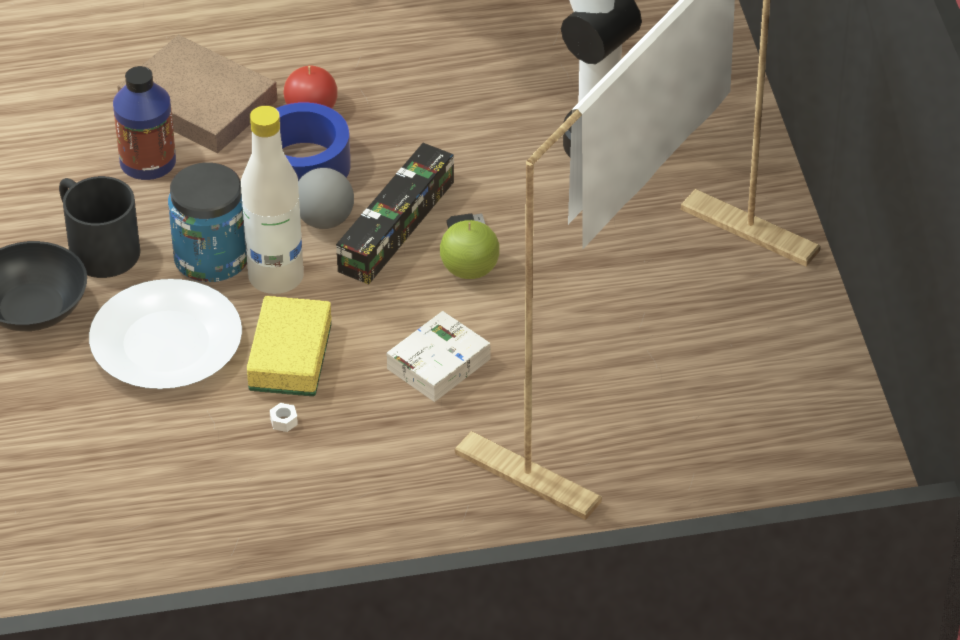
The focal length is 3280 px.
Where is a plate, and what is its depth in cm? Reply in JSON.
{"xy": [165, 333], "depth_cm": 348.3}
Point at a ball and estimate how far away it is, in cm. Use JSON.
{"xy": [325, 198], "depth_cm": 355.1}
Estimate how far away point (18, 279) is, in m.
3.535
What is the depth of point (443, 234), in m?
3.592
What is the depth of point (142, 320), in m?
3.497
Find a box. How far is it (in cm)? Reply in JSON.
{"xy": [438, 356], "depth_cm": 342.6}
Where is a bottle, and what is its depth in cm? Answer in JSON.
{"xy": [271, 209], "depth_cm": 344.0}
